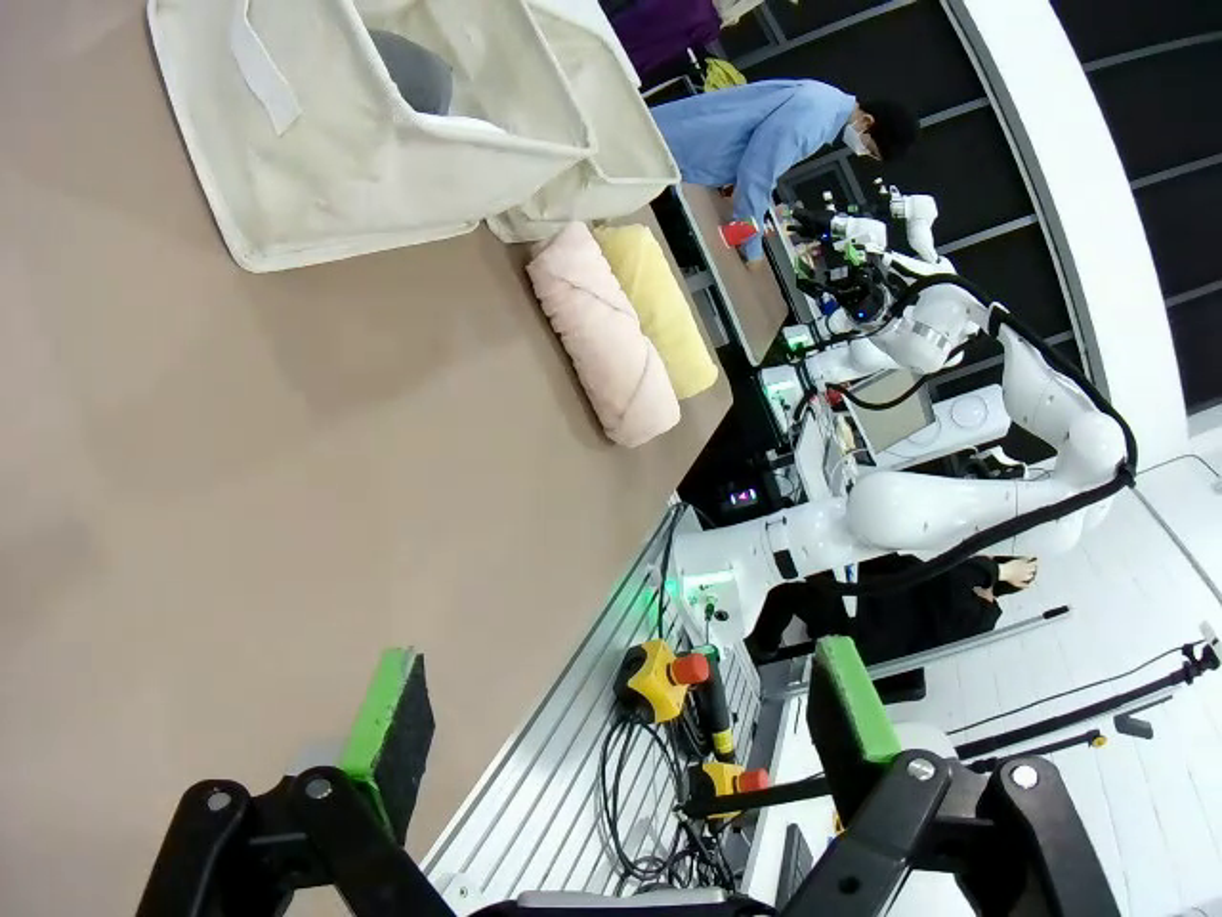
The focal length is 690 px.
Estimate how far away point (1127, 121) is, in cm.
286.9
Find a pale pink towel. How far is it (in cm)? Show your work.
Position in the image: (621, 371)
Edges: (554, 238), (653, 436)
Size in pixels = √((653 - 554)² + (436 - 238)²) = 221 px
Actual size ≈ 20.7 cm
Distance = focal length · actual size / size in pixels = 690 · 20.7 / 221 = 64.6 cm
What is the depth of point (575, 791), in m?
0.678
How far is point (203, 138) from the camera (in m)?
0.311
